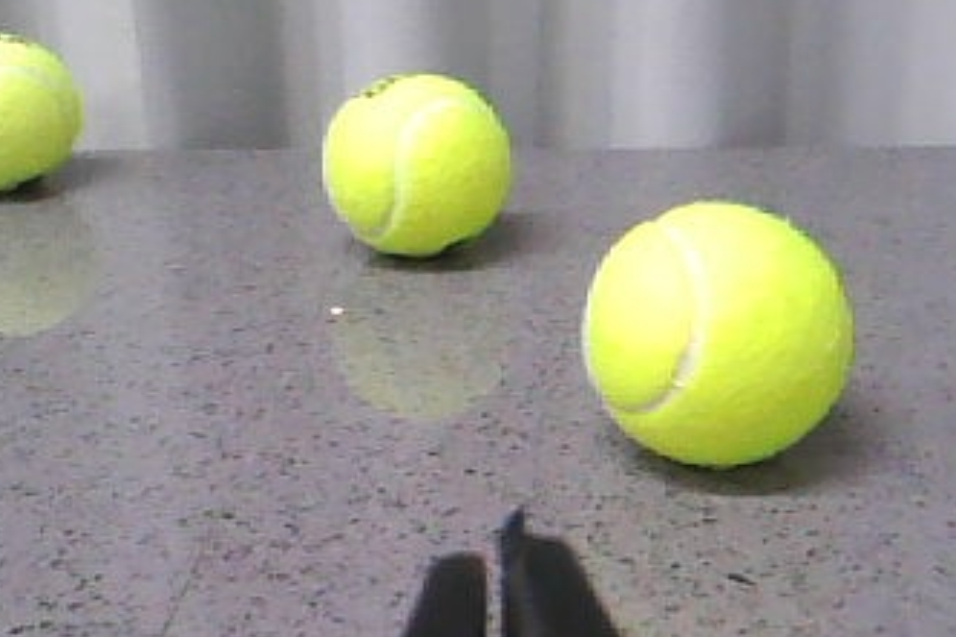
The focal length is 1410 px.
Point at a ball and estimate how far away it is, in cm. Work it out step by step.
Position in the image: (721, 309)
Edge pixels: (583, 334), (850, 334)
Size in the image = 850 - 583 = 267 px
Actual size: about 6.5 cm
Distance from the camera = focal length * actual size / size in the image = 1410 * 6.5 / 267 = 34.3 cm
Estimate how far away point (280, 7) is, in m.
0.676
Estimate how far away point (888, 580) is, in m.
0.312
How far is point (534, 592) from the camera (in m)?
0.103
